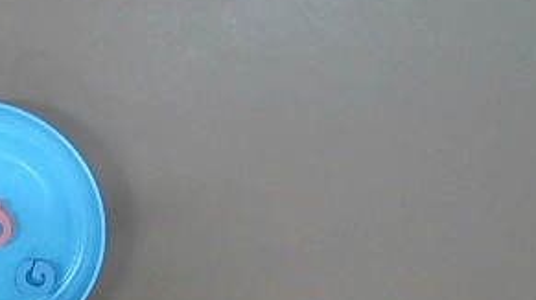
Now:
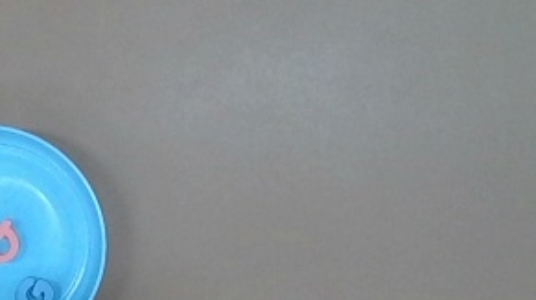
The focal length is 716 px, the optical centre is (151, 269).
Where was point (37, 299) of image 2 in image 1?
[38, 281]
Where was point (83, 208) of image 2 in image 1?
[76, 180]
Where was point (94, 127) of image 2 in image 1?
[79, 90]
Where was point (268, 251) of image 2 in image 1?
[281, 206]
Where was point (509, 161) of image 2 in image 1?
out of view
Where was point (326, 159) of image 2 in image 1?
[338, 99]
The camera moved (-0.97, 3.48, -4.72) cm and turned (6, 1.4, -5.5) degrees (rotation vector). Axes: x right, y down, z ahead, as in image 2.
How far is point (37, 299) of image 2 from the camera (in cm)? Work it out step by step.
In image 1: (38, 281)
Lens distortion: small
Corrected for the turn = (38, 281) rotated by (-6, -1.4, 5.5) degrees = (15, 345)
Parallax in y = 345 - 299 = 46 px
Pixels from centre = 345 - 269 = 76 px
Depth = (focal length * move down - pixels from centre * move ahead) / parallax = (716 * 3.48 - 76 * (-4.72)) / 46 = (2491.68 - (-358.72)) / 46 = 2850.4 / 46 = 62.0 cm
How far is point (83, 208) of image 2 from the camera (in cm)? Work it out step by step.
In image 1: (76, 180)
Lens distortion: small
Corrected for the turn = (76, 180) rotated by (-6, -1.4, 5.5) degrees = (64, 248)
Parallax in y = 248 - 208 = 40 px
Pixels from centre = 248 - 269 = -21 px
Depth = (focal length * move down - pixels from centre * move ahead) / parallax = (716 * 3.48 - (-21) * (-4.72)) / 40 = (2491.68 - 99.12) / 40 = 2392.56 / 40 = 59.8 cm
